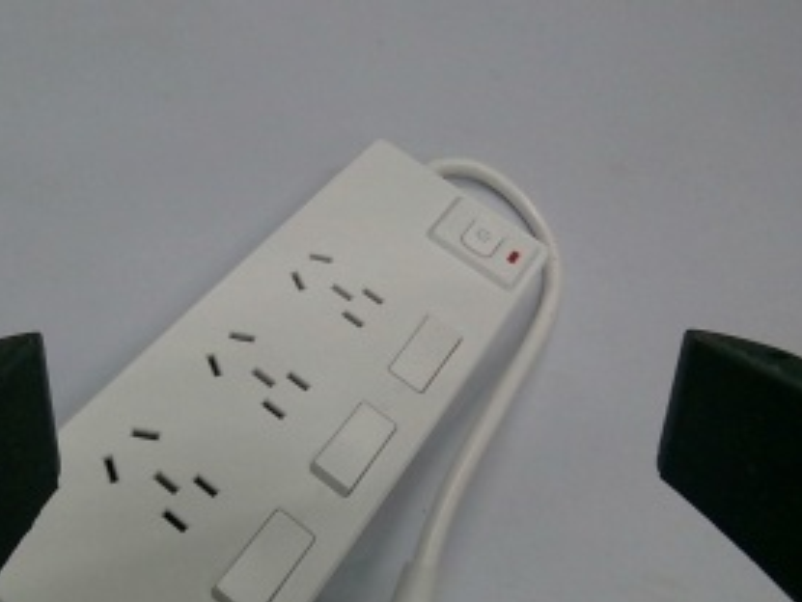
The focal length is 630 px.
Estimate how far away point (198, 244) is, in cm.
24.7
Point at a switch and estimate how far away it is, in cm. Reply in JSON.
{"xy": [262, 568], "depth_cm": 16.8}
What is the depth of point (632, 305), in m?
0.270
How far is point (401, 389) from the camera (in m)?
0.204
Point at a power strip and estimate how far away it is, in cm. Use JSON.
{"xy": [235, 455], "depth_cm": 18.4}
